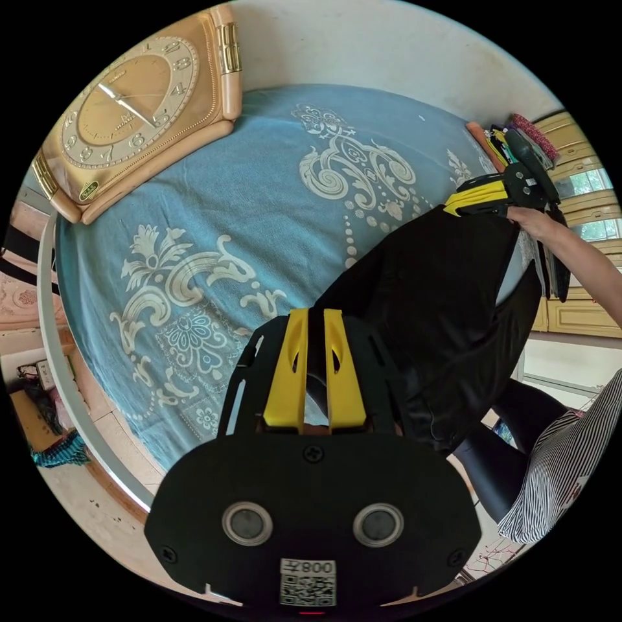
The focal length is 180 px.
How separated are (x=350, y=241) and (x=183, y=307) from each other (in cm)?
26.2

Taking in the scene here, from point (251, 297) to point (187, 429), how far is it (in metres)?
0.238

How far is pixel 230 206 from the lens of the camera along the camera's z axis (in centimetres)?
22.2

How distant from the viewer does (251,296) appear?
0.774 ft

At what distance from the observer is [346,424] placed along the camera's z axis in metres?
0.061

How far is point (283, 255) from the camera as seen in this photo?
243mm

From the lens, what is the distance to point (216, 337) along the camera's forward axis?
22.6 cm

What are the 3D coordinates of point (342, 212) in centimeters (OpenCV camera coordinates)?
(4.3, -16.2, 25.9)

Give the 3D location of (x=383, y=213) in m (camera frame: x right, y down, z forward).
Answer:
(0.120, -0.178, 0.275)

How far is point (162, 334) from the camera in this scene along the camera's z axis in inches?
8.18

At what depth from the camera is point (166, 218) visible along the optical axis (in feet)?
0.653

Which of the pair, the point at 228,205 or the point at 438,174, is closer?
the point at 228,205

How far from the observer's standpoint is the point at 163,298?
20.6 centimetres

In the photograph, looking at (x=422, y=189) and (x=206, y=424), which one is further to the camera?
(x=422, y=189)

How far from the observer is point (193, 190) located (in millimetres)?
205

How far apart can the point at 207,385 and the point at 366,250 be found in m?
0.313

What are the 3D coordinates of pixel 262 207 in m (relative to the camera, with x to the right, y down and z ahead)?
(-0.077, -0.157, 0.232)

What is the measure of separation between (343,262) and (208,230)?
20.2 cm

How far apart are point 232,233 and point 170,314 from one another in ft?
0.477

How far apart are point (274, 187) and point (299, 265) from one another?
13.2cm

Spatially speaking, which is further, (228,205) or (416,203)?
(416,203)
